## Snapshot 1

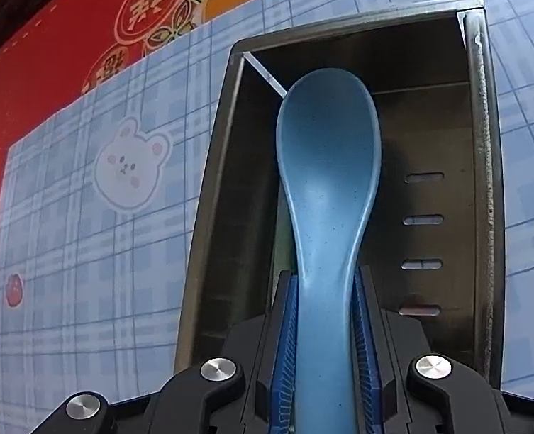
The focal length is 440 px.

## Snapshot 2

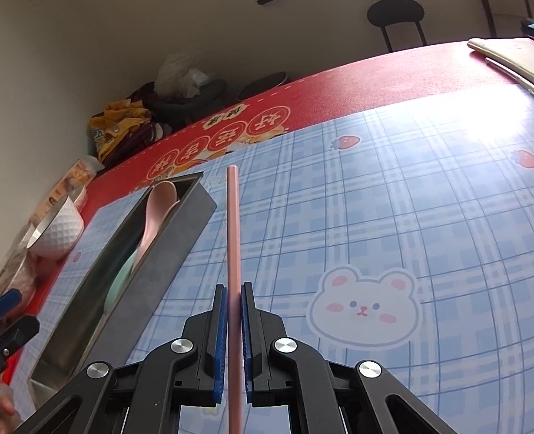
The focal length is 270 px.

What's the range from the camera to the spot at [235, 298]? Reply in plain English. Looks like 11.3 cm.
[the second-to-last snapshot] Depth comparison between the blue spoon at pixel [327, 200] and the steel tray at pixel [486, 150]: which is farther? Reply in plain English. The blue spoon, by depth.
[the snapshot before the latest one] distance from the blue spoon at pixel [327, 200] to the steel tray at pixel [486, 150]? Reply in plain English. Looks like 5.1 cm.
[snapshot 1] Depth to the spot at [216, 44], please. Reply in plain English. Approximately 23.3 cm.
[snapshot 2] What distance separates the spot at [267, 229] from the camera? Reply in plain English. 22.0 cm from the camera.
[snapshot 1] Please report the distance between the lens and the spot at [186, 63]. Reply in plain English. I'd estimate 24.0 cm.
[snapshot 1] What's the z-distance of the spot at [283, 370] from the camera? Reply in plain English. Close to 8.9 cm.
